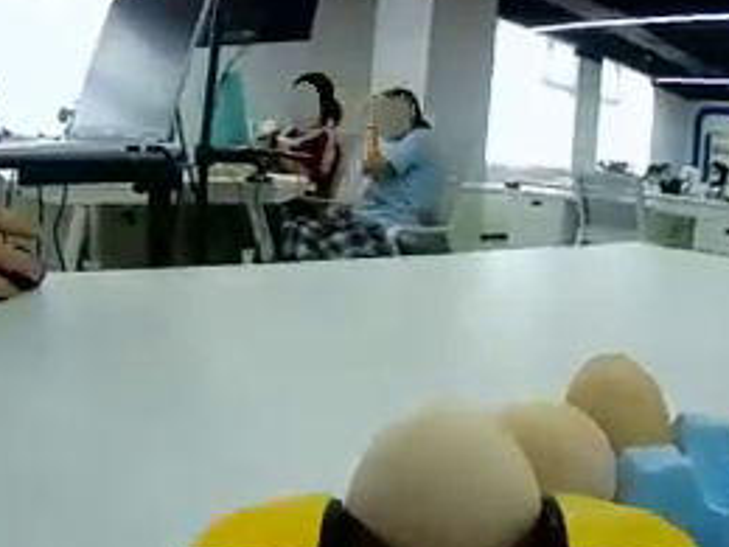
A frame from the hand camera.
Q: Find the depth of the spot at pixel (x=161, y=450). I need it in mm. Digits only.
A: 229
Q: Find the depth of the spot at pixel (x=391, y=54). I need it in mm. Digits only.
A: 4517
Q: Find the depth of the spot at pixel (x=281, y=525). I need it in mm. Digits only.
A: 93
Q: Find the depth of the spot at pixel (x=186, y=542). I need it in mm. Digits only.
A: 171
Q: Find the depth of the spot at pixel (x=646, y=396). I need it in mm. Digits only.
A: 179
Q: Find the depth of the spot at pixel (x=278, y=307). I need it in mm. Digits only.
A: 470
